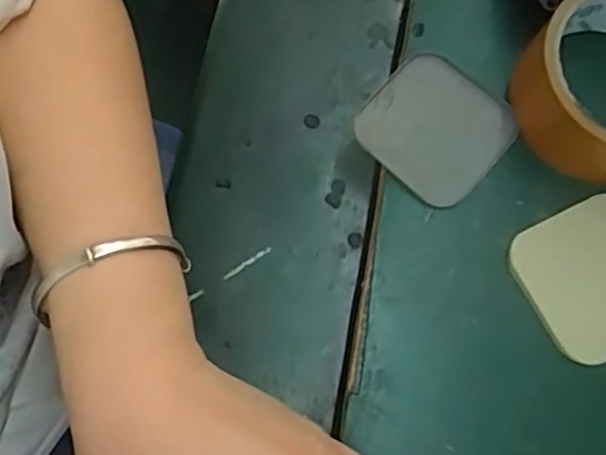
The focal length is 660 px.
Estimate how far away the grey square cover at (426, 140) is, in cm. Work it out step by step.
Edge pixels: (384, 83), (486, 174)
Actual size ≈ 6.8 cm
Size in pixels = √((486 − 384)² + (174 − 83)²) = 137 px
Depth = focal length × actual size ÷ size in pixels = 660 × 6.8 ÷ 137 = 32.8 cm
